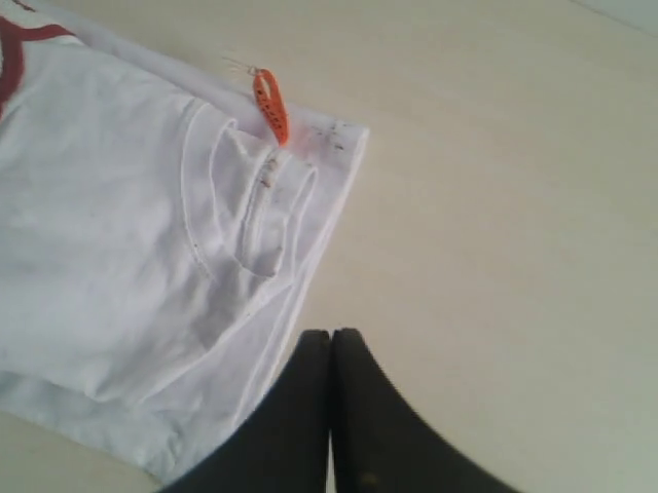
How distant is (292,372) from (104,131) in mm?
265

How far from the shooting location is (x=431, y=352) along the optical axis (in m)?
0.305

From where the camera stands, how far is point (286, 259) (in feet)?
0.993

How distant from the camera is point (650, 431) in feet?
0.994

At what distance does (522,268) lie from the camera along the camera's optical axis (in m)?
0.327

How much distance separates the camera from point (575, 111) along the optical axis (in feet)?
1.203

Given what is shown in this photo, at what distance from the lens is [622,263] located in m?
0.334

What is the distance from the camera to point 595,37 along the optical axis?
0.388 m

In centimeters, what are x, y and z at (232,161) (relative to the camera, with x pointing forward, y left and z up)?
(30.2, 5.6, 3.9)

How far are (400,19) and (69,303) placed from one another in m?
0.294

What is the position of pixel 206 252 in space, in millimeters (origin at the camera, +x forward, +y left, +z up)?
(302, 72, -15)

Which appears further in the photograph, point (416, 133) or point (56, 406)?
point (416, 133)

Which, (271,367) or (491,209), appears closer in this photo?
(271,367)

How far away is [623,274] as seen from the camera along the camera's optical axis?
0.332 meters

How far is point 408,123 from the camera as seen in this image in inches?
13.86

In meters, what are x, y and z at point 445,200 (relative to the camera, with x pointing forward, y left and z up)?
(0.337, -0.078, 0.018)

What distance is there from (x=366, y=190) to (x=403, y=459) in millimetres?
272

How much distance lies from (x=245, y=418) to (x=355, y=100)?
21.7 cm

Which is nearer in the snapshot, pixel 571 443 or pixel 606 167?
pixel 571 443

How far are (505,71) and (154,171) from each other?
0.256 m

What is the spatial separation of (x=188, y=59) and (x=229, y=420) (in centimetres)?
23.7
